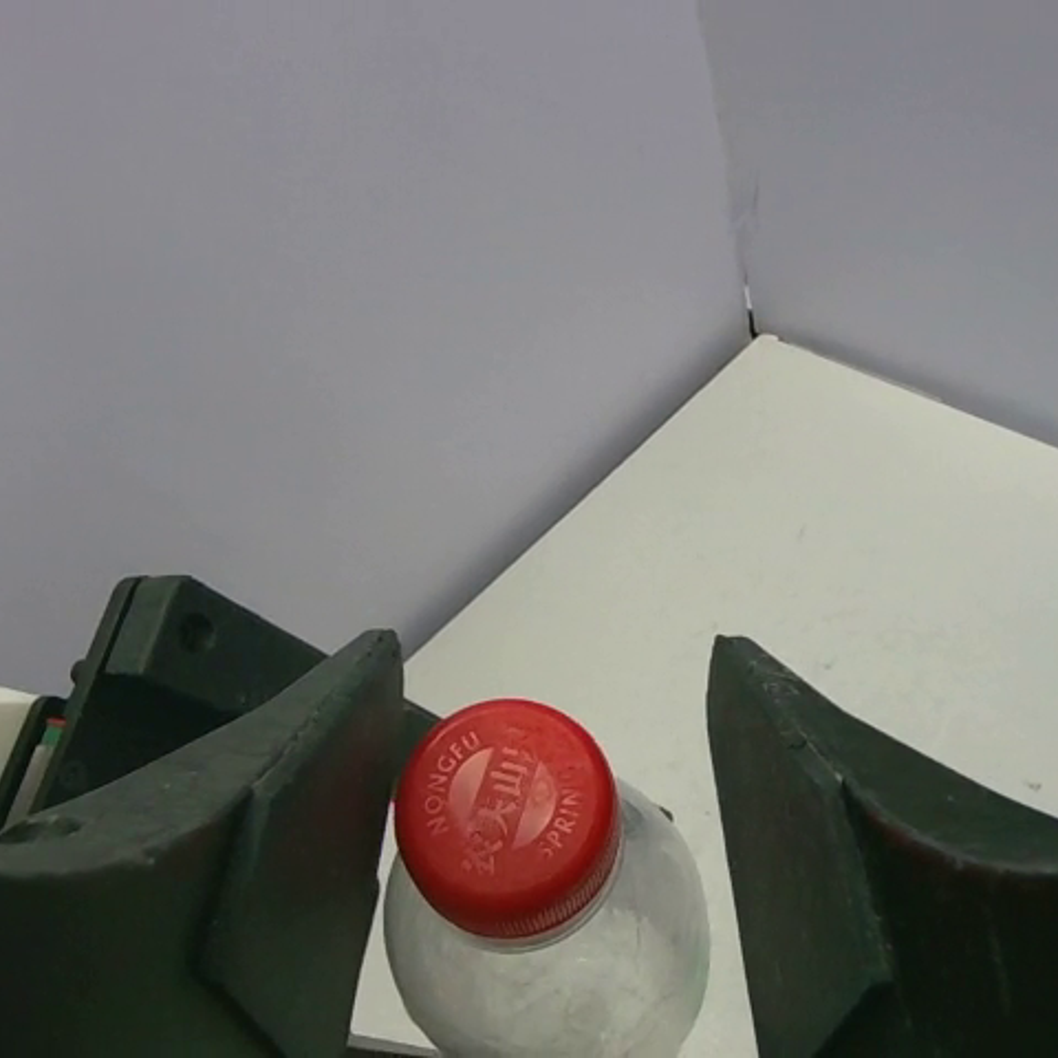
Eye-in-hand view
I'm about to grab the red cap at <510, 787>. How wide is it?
Around 29 millimeters

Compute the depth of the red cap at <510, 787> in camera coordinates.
Around 126 millimeters

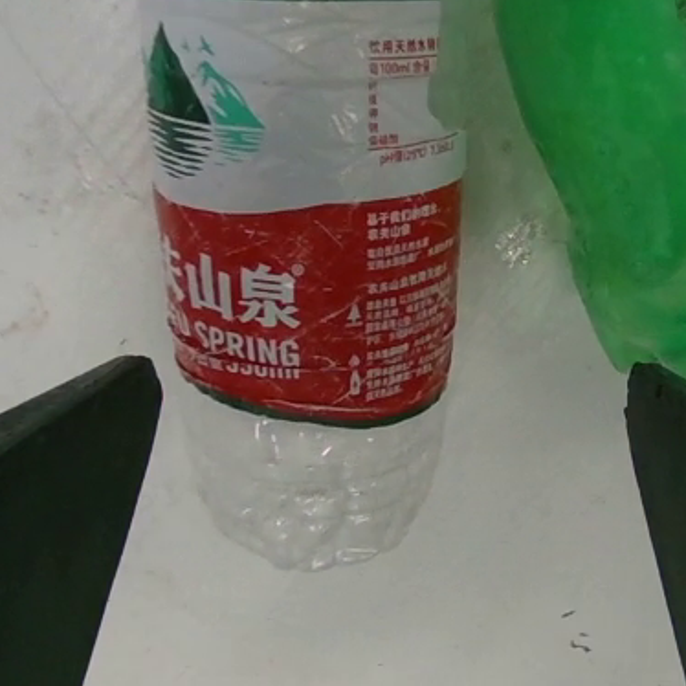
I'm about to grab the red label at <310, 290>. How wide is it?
Around 59 millimeters

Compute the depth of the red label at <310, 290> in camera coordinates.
Around 148 millimeters

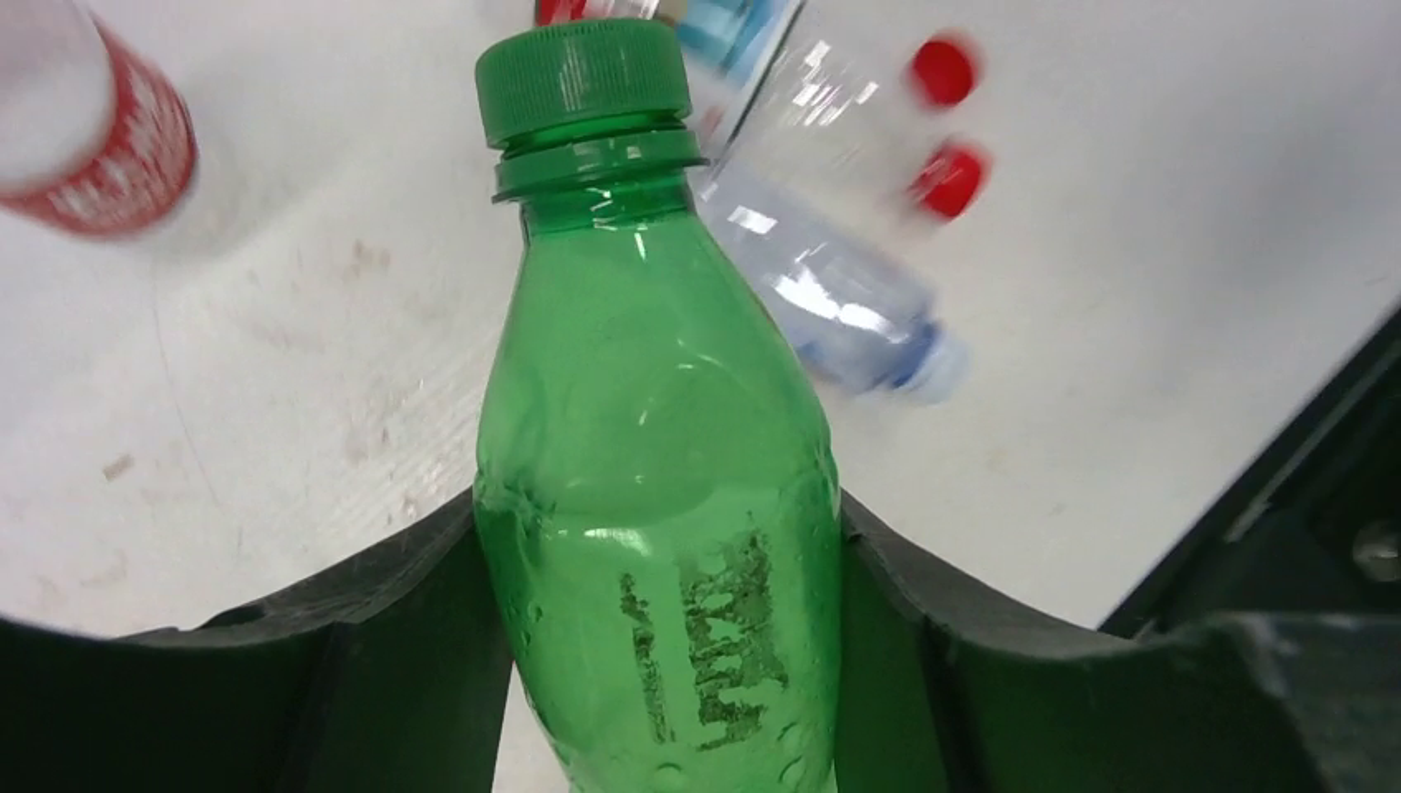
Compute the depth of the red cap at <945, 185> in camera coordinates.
Around 298 millimeters

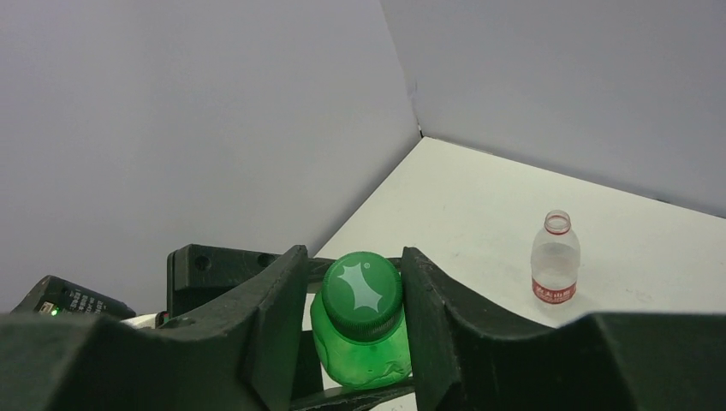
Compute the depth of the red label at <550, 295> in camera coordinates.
Around 574 millimeters

